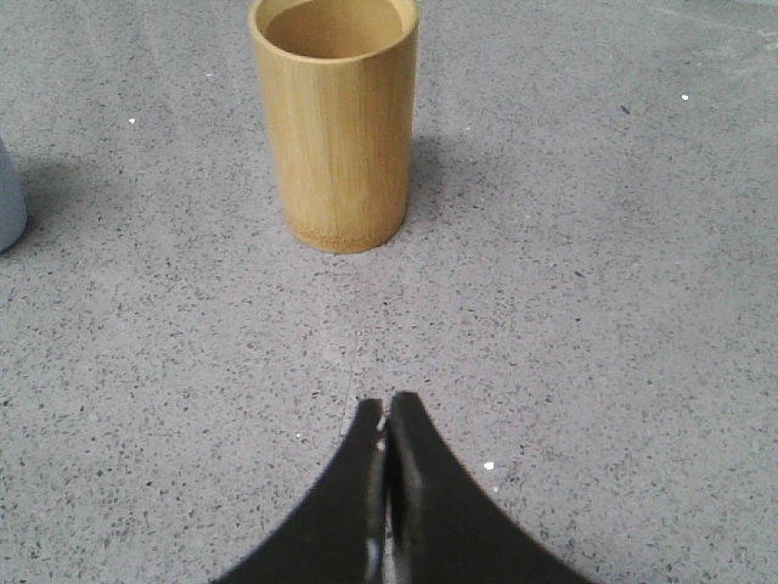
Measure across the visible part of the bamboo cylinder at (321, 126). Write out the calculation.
Real size ≈ 7.6 cm
Edge pixels: (268, 126), (411, 126)
Size in the image = 411 − 268 = 143 px
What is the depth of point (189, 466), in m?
0.278
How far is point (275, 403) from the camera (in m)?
0.298
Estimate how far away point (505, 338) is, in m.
0.326
